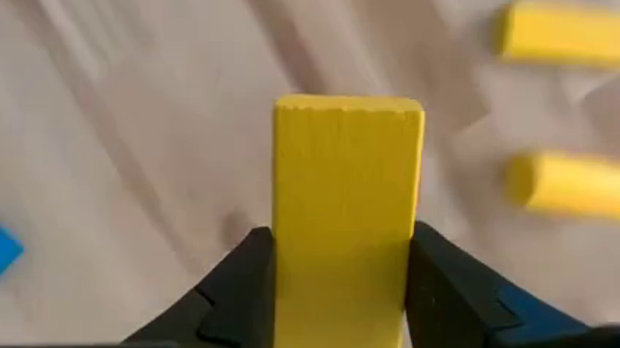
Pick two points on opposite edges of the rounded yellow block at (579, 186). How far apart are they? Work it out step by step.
Actual size ≈ 3.0 cm
Opposite edges: (576, 214), (583, 156)
Size in the image = √((583 - 576)² + (214 - 156)²) = 58 px
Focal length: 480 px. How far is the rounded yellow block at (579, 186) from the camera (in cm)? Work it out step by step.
Distance from the camera = focal length · actual size / size in the image = 480 · 3.0 / 58 = 24.8 cm
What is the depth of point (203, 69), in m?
0.242
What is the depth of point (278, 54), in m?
0.245
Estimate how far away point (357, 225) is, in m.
0.094
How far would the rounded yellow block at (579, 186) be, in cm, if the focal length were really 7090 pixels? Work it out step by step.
Distance from the camera = focal length · actual size / size in the image = 7090 · 3.0 / 58 = 366.7 cm
